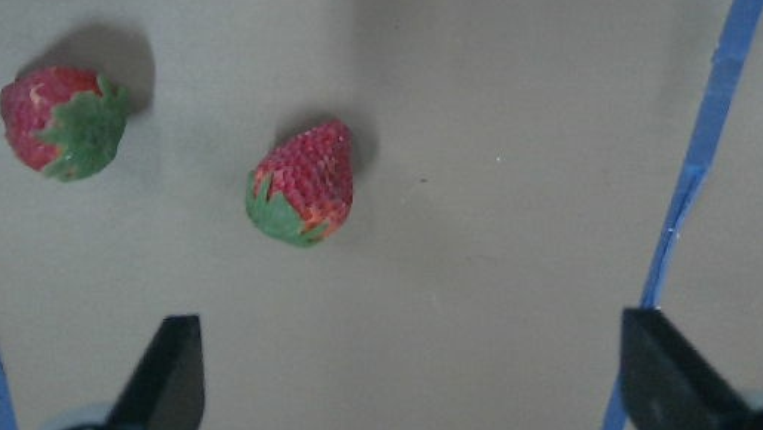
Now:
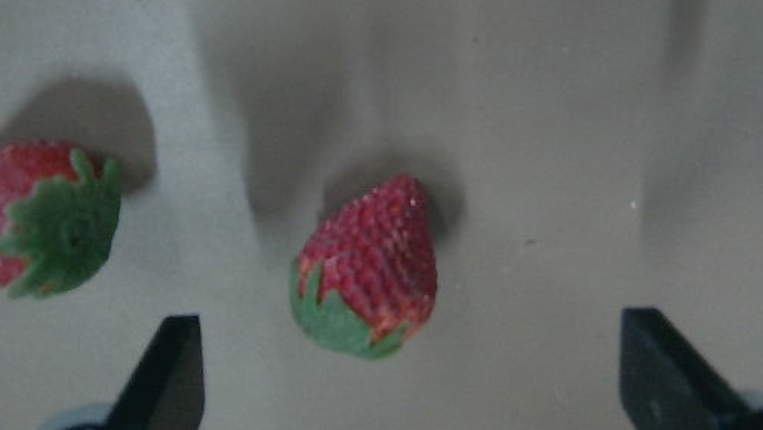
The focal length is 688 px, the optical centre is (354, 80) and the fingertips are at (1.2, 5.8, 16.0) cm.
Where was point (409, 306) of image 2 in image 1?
[331, 208]
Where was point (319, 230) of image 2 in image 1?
[271, 152]
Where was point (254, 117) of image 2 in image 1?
[231, 68]
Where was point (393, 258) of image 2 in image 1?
[323, 174]
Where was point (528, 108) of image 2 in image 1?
[429, 81]
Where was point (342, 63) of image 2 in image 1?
[300, 34]
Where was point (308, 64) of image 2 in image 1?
[276, 32]
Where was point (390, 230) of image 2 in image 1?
[323, 155]
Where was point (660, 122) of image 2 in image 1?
[522, 102]
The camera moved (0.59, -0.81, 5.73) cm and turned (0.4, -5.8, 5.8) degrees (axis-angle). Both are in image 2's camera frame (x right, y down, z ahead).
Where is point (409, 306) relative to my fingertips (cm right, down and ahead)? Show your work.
Match in image 1: (331, 208)
Lens distortion: small
Corrected for the turn = (331, 208) rotated by (-0.4, 5.8, -5.8) degrees = (414, 211)
Parallax in y = 211 - 306 = -95 px
Pixels from centre = 211 - 80 = 131 px
Depth = (focal length * move down - pixels from centre * move ahead) / parallax = (688 * (-0.81) - 131 * 5.73) / (-95) = (-557.28 - 750.63) / (-95) = -1307.91 / (-95) = 13.8 cm
Right of the camera = (x - centre x) * depth / focal length = (409 - 354) * 13.8 / 688 = 1.1 cm
Down from the camera = (y - centre y) * depth / focal length = (306 - 80) * 13.8 / 688 = 4.5 cm
From the fingertips = (right, down, depth) - fingertips = (1.1, 4.5, 13.8) - (1.2, 5.8, 16.0) = (-0.1, -1.3, -2.2) cm
If I closed now, would that point be between the fingertips? maybe
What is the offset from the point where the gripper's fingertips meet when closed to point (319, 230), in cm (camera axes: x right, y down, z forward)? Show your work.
Match in image 1: (271, 152)
Lens distortion: small
Corrected for the turn = (271, 152) rotated by (-0.4, 5.8, -5.8) degrees = (349, 161)
Parallax in y = 161 - 230 = -69 px
Pixels from centre = 161 - 80 = 81 px
Depth = (focal length * move down - pixels from centre * move ahead) / parallax = (688 * (-0.81) - 81 * 5.73) / (-69) = (-557.28 - 464.13) / (-69) = -1021.41 / (-69) = 14.8 cm
Right of the camera = (x - centre x) * depth / focal length = (319 - 354) * 14.8 / 688 = -0.8 cm
Down from the camera = (y - centre y) * depth / focal length = (230 - 80) * 14.8 / 688 = 3.2 cm
From the fingertips = (right, down, depth) - fingertips = (-0.8, 3.2, 14.8) - (1.2, 5.8, 16.0) = (-2.0, -2.6, -1.2) cm
If I closed now, would that point be between the fingertips? no
